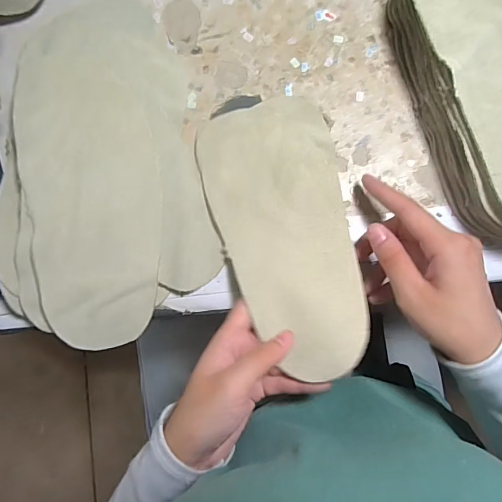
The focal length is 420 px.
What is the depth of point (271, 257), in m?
0.295
